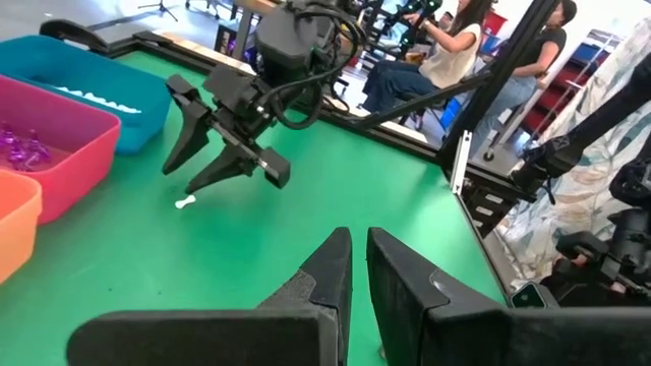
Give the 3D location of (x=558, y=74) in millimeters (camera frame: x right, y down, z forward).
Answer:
(2781, -1341, 3942)

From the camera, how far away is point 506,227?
2.552 meters

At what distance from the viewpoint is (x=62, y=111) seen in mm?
349

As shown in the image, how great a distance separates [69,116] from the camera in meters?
0.351

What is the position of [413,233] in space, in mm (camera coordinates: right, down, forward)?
(130, 74, 508)

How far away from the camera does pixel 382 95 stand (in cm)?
215.3

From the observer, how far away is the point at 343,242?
0.303 feet

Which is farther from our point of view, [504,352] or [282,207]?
[282,207]

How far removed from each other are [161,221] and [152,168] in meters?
0.093

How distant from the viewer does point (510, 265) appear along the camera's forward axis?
2.235 m

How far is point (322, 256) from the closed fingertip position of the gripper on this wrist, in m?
0.029

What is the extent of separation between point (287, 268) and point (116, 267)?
0.520ft

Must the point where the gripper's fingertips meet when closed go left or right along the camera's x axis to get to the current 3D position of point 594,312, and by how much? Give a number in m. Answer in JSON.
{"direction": "right", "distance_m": 0.019}

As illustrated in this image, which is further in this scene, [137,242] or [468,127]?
[468,127]

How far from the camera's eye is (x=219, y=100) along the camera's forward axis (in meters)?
0.359

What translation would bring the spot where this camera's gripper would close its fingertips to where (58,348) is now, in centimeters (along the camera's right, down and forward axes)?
(-19.5, 9.2, 11.3)

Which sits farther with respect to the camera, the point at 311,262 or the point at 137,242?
the point at 137,242

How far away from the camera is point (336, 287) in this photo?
0.066m

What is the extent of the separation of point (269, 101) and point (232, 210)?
13.9cm

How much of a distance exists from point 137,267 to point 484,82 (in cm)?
70.6

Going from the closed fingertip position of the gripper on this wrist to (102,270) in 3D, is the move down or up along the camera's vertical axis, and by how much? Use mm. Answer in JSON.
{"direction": "down", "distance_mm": 53}

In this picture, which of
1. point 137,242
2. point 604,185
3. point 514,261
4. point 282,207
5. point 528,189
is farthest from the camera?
point 514,261

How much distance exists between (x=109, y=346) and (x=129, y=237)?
324mm

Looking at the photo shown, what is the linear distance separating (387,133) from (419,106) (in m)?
0.095

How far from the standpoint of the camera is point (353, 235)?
44.8 cm

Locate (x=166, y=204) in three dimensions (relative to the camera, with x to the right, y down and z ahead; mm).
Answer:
(-180, 21, 364)

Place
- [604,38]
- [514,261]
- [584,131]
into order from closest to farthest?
[584,131] → [514,261] → [604,38]
